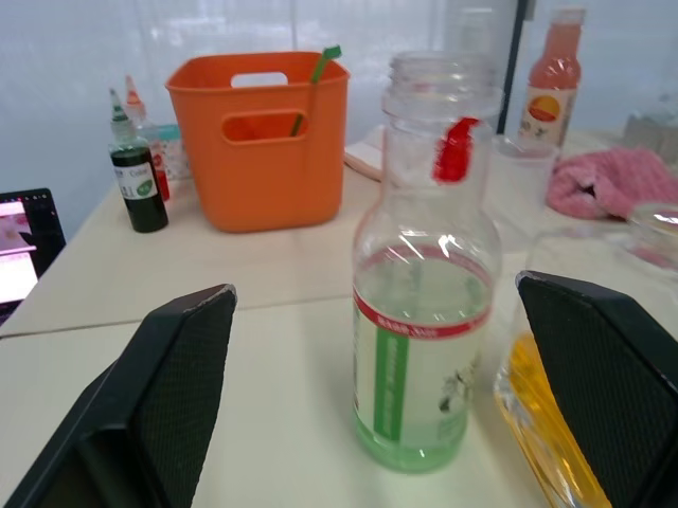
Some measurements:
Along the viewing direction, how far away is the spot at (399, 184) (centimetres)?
15.5 centimeters
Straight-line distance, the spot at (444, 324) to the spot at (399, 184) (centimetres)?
5.7 centimeters
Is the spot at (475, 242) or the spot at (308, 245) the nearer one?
the spot at (475, 242)
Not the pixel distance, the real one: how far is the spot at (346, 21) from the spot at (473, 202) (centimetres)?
66.8 centimeters
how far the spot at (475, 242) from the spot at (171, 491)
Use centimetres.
12.7 centimeters
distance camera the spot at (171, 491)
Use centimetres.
6.4 centimeters
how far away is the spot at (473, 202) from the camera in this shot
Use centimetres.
15.5 centimeters
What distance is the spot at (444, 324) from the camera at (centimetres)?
16.3 centimeters
